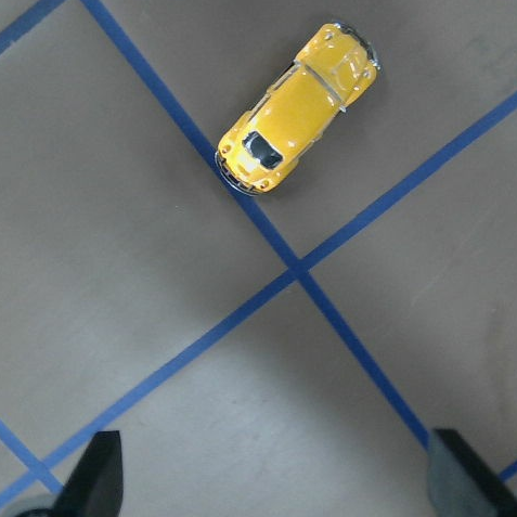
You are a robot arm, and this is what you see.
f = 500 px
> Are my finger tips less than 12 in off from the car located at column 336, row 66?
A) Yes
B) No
A
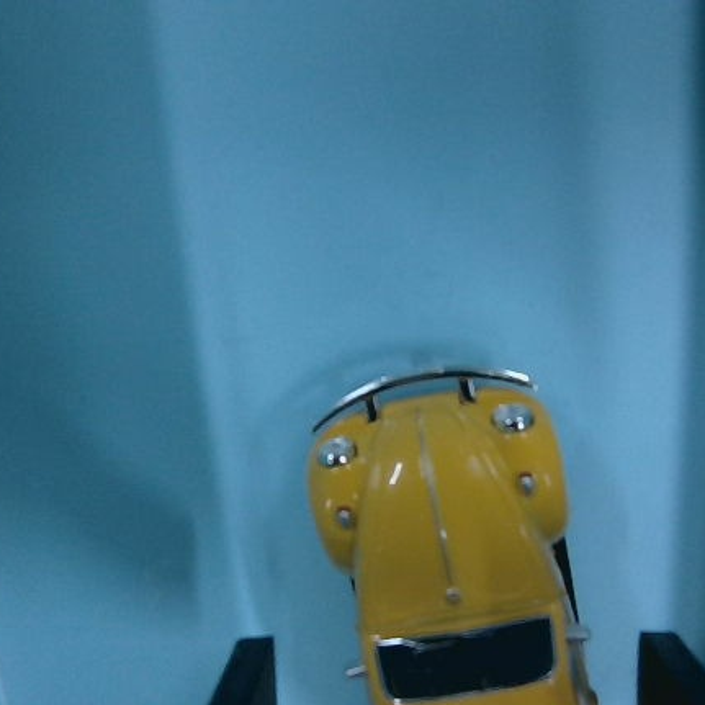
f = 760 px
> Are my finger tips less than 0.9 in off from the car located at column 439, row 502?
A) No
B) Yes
A
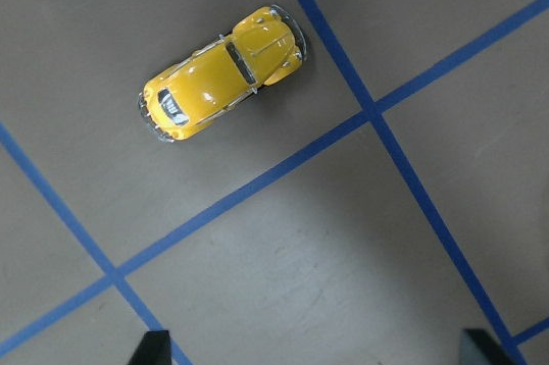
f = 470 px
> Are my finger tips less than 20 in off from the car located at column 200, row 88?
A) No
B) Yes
B
